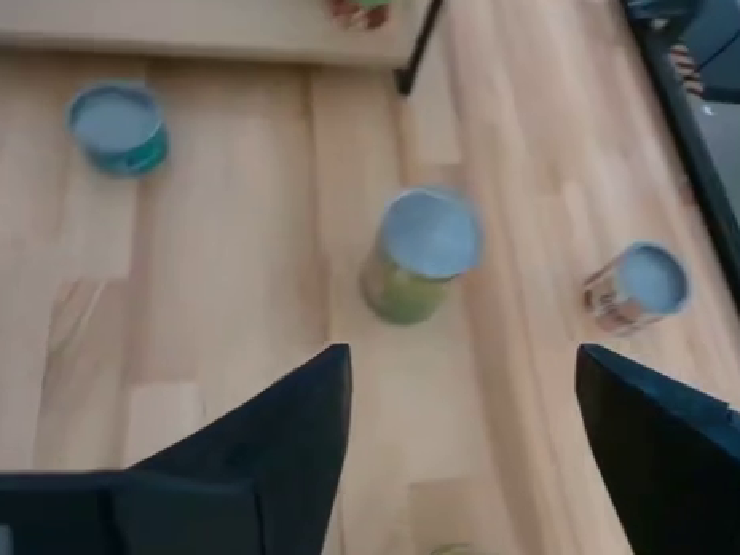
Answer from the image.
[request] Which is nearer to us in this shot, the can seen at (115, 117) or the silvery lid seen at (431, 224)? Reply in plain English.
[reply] The silvery lid is closest.
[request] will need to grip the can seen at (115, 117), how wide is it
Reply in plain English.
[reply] Around 6 cm across.
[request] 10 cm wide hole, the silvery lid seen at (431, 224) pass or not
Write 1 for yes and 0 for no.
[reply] 1
